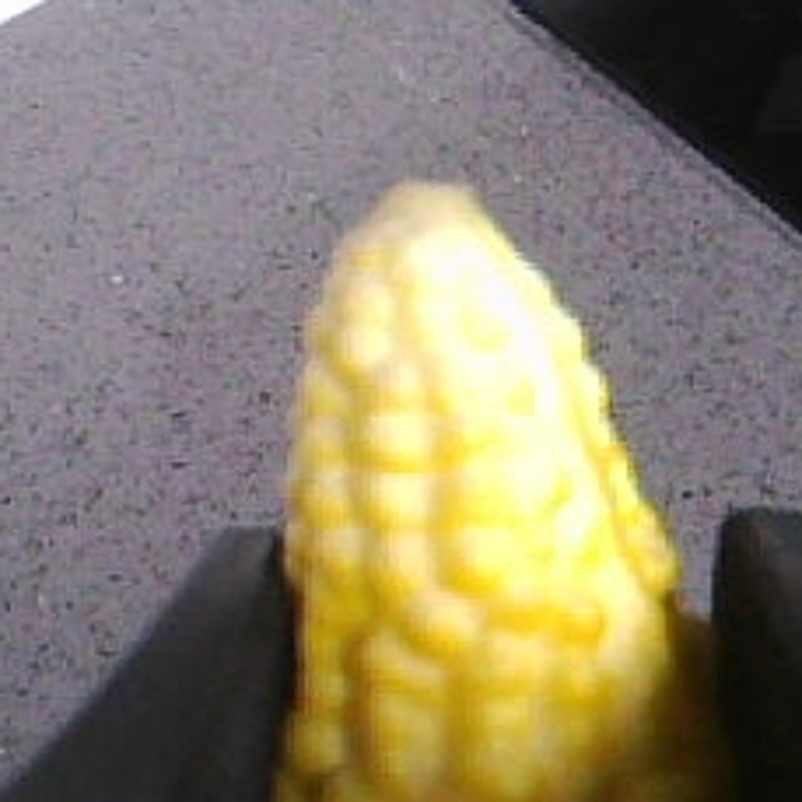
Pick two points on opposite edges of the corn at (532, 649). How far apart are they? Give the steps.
True size ≈ 2.4 cm
Edges: (299, 649), (709, 649)
Apparent size = 709 - 299 = 410 px
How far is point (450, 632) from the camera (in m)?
0.10
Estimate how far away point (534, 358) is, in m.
0.10
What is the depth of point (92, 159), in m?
0.60
